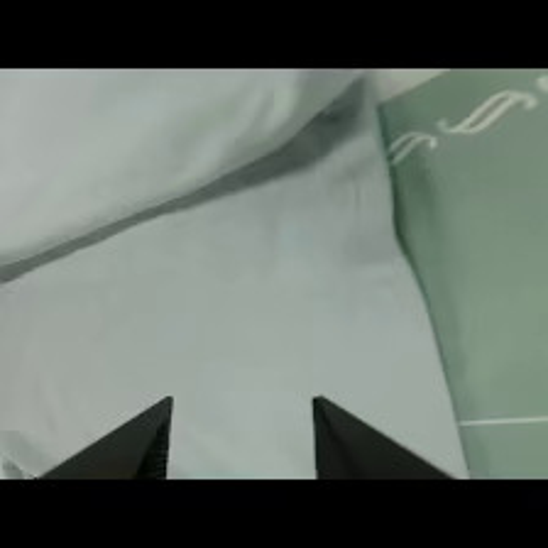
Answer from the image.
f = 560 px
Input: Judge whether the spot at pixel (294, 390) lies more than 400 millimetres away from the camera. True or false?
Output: false
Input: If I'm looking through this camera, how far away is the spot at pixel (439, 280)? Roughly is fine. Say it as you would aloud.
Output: two hundred twenty-five millimetres
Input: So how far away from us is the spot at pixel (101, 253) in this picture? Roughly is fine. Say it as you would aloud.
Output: three hundred sixty millimetres
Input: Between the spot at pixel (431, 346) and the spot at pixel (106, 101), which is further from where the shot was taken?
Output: the spot at pixel (106, 101)
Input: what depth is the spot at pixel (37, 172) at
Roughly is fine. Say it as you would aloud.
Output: three hundred fifty-five millimetres
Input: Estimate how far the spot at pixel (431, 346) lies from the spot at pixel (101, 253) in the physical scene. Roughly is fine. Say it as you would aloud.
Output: two hundred sixteen millimetres
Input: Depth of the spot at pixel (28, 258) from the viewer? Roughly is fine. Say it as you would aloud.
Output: four hundred eleven millimetres
